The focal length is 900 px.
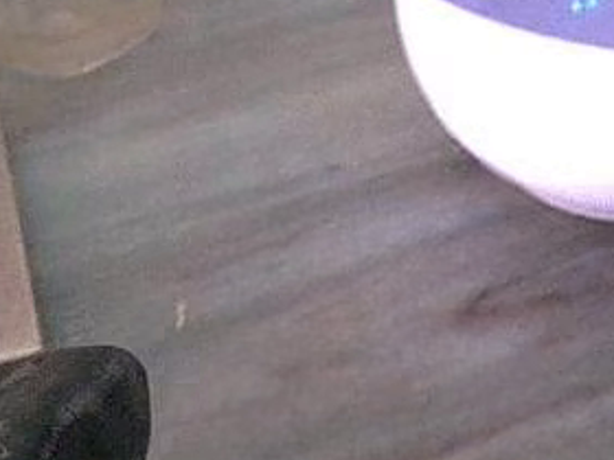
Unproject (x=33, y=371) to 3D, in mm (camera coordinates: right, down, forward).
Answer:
(-28, 14, 90)

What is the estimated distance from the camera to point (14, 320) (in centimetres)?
19.5

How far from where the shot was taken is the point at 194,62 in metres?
0.339

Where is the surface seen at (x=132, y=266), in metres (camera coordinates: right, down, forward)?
(-0.045, 0.010, 0.235)

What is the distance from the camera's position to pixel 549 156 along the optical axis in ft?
0.695

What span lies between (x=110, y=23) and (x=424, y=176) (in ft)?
0.452

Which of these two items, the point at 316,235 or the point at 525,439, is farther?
the point at 316,235

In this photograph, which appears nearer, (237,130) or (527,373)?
(527,373)

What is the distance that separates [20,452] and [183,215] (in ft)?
0.603

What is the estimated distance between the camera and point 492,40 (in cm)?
20.0

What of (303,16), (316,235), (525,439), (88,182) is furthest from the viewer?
(303,16)

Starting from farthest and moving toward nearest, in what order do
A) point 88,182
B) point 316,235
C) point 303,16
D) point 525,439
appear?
point 303,16 → point 88,182 → point 316,235 → point 525,439

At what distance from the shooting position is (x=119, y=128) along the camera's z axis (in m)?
0.299

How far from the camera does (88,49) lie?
1.089 ft

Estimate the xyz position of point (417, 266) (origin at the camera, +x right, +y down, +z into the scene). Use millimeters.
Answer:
(29, 10, 231)

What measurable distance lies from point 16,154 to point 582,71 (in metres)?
0.178

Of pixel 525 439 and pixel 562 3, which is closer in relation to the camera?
pixel 525 439

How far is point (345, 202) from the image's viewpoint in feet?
0.842

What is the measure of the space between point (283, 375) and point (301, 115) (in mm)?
125

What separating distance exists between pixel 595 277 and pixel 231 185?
10.8 cm

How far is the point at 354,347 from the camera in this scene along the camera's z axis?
0.674 feet

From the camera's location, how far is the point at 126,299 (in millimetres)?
224

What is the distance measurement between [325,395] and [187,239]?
0.236ft
